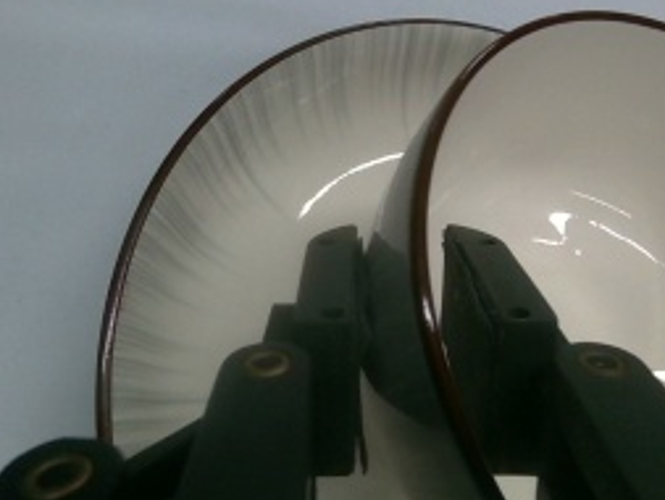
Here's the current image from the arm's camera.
> Please determine how far apart the point at [364, 14] and the plate seen at [224, 253] are.
Estimated: 10.3cm.
> Please determine how far apart the bowl seen at [645, 253] and the point at [511, 359] are.
Estimated: 10.7cm.
> Please determine how far apart the point at [511, 309] and the point at [30, 427] are.
Estimated: 10.1cm.
> Please determine how far apart the point at [61, 238] and the point at [156, 46] are.
Estimated: 6.1cm.
